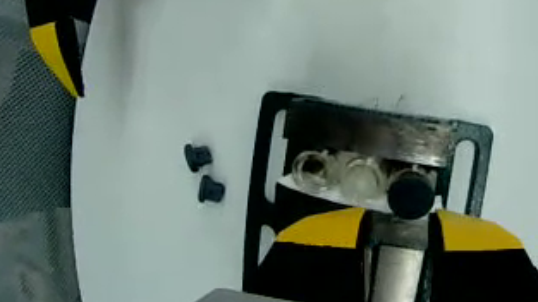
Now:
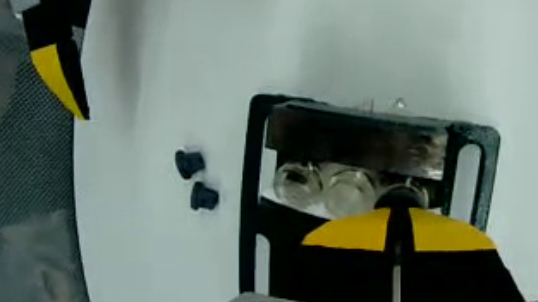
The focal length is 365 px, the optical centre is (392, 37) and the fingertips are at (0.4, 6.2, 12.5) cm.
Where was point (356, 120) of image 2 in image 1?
[366, 113]
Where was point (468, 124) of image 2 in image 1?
[463, 122]
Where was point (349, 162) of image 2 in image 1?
[361, 150]
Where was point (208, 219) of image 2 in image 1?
[213, 211]
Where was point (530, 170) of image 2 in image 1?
[520, 166]
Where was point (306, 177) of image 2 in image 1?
[324, 164]
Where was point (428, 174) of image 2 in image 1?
[432, 161]
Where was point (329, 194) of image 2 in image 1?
[344, 181]
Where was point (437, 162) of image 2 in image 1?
[440, 150]
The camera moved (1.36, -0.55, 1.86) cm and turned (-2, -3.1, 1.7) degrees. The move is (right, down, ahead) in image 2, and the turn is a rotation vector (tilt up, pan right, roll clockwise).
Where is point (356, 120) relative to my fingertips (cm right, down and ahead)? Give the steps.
Match in image 1: (366, 113)
Lens distortion: small
Corrected for the turn = (366, 113) rotated by (2, 3.1, -1.7) degrees = (388, 100)
Disparity in x = 388 - 356 = 32 px
Pixels from centre = 388 - 392 = -4 px
Depth = (focal length × move right - pixels from centre × move ahead) / disparity = (365 × 1.36 - (-4) × 1.86) / 32 = (496.4 - (-7.44)) / 32 = 503.84 / 32 = 15.7 cm
Right of the camera = (x - centre x) × depth / focal length = (356 - 392) × 15.7 / 365 = -1.5 cm
Down from the camera = (y - centre y) × depth / focal length = (120 - 37) × 15.7 / 365 = 3.6 cm
Offset = (right, down, depth) - fingertips = (-1.5, 3.6, 15.7) - (0.4, 6.2, 12.5) = (-1.9, -2.6, 3.2) cm
Between the fingers? no
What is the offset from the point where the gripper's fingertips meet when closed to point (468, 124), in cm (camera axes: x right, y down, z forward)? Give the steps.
Match in image 1: (463, 122)
Lens distortion: small
Corrected for the turn = (463, 122) rotated by (2, 3.1, -1.7) degrees = (485, 107)
Disparity in x = 485 - 468 = 17 px
Pixels from centre = 485 - 392 = 93 px
Depth = (focal length × move right - pixels from centre × move ahead) / disparity = (365 × 1.36 - 93 × 1.86) / 17 = (496.4 - 172.98) / 17 = 323.42 / 17 = 19.0 cm
Right of the camera ≈ 4.1 cm
Down from the camera ≈ 4.7 cm
Offset = (right, down, depth) - fingertips = (4.1, 4.7, 19.0) - (0.4, 6.2, 12.5) = (3.7, -1.5, 6.5) cm
Between the fingers? no
